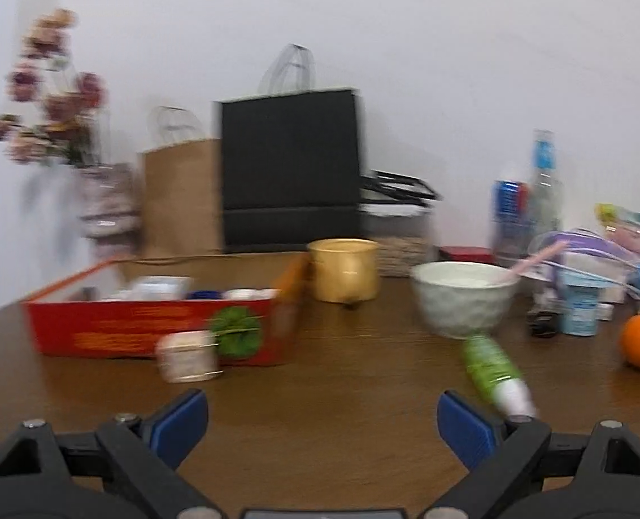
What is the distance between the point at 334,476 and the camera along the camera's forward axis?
24.7 cm

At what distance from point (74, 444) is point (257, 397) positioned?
0.288 meters

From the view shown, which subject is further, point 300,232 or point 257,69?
point 257,69

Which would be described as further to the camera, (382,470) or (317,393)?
(317,393)

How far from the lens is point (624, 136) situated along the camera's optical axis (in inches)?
26.31

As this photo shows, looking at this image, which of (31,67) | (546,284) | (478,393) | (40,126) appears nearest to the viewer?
(478,393)

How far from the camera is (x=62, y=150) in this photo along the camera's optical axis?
2.484 feet

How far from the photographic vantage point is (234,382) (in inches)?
14.93

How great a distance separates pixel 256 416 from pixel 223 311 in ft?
0.377

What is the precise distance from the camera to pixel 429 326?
481mm

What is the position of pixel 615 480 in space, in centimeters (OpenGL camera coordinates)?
(5.3, -3.8, -5.3)

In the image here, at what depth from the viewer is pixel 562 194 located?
0.727m

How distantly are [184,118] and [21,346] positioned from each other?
0.559 meters

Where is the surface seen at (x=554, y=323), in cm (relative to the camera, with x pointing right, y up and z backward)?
(28.3, -7.2, -44.8)

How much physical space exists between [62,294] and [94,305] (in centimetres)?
13.8

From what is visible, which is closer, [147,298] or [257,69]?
[147,298]

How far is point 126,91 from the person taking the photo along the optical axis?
0.831 m

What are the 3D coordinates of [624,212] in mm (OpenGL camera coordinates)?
(575, 102, -645)

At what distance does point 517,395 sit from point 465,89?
0.619m

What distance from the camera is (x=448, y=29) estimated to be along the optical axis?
69.5 cm

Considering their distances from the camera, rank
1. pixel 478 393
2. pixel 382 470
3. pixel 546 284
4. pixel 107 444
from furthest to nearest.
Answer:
pixel 546 284 → pixel 478 393 → pixel 382 470 → pixel 107 444

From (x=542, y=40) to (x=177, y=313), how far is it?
0.799 metres

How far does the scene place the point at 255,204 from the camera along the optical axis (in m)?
0.725
